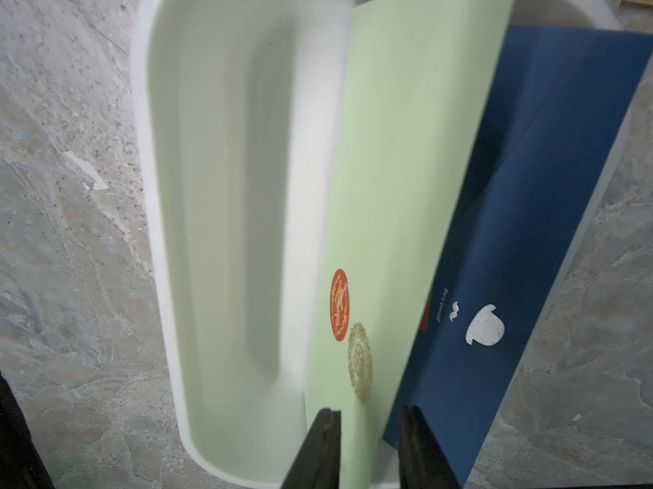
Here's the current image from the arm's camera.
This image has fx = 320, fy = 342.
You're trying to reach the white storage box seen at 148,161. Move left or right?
left
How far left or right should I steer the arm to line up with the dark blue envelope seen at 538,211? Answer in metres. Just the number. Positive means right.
0.064
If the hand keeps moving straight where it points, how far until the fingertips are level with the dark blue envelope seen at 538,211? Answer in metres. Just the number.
0.048
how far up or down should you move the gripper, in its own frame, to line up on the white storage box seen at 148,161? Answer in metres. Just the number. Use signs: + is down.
-0.065
